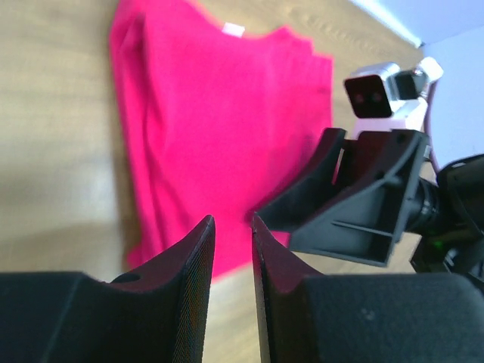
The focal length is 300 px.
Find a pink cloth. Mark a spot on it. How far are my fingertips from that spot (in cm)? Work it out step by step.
Where the fingertips would meet: pixel (231, 222), depth ≈ 14.9 cm
Pink cloth: pixel (225, 113), depth ≈ 25.4 cm
Forward = object depth - fingertip depth = 25.4 - 14.9 = 10.5 cm
Right of the fingertips ≈ -0.9 cm
Down from the fingertips ≈ -8.0 cm
Straight-line distance = sqrt(forward^2 + right^2 + down^2) = sqrt(10.5^2 + (-0.9)^2 + (-8.0)^2) = 13.2 cm
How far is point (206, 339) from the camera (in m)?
0.25
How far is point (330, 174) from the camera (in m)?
0.26
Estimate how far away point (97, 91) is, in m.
0.20
